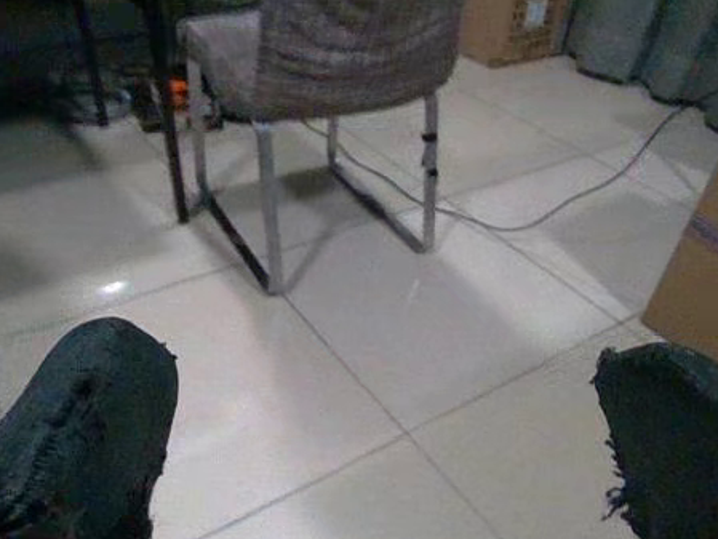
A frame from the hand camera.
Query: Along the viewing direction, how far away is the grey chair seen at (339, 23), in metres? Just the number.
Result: 0.998
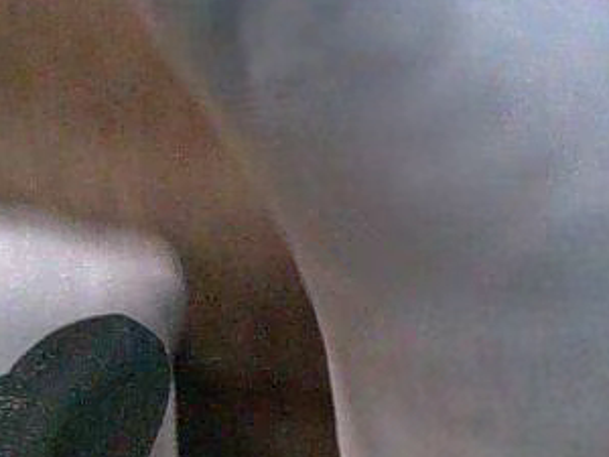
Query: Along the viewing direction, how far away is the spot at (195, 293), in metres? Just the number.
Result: 0.452
